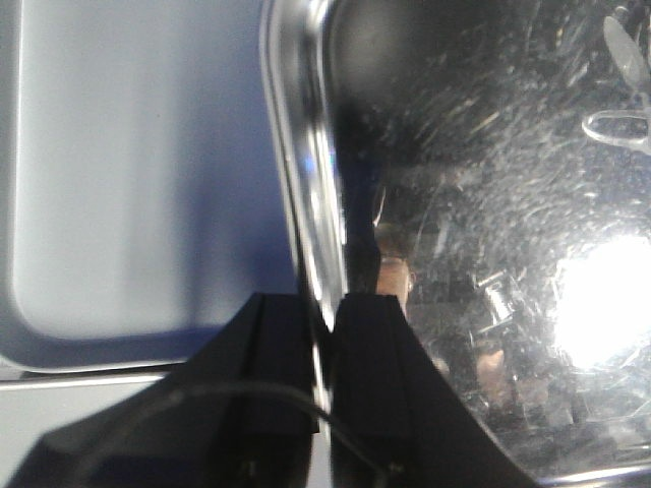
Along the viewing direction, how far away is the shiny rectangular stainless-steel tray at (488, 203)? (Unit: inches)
6 in
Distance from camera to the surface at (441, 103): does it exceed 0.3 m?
no
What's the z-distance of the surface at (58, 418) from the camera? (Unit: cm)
21 cm
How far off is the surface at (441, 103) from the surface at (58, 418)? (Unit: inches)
8 in
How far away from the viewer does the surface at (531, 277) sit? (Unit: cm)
15 cm
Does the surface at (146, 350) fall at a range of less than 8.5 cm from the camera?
no
